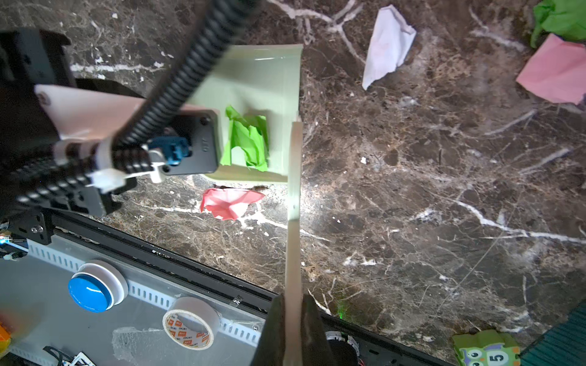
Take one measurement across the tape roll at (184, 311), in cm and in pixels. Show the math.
Physical span: about 8.5 cm
Edges: (169, 309), (214, 337)
Span in pixels = sqrt((214 - 169)^2 + (337 - 309)^2) = 53 px
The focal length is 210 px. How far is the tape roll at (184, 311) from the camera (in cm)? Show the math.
Depth = focal length * physical span / span in pixels = 210 * 8.5 / 53 = 33.7 cm
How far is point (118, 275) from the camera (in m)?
0.350
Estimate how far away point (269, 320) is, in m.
0.077
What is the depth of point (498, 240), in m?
0.243
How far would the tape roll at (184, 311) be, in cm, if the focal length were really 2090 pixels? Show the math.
Depth = focal length * physical span / span in pixels = 2090 * 8.5 / 53 = 335.2 cm
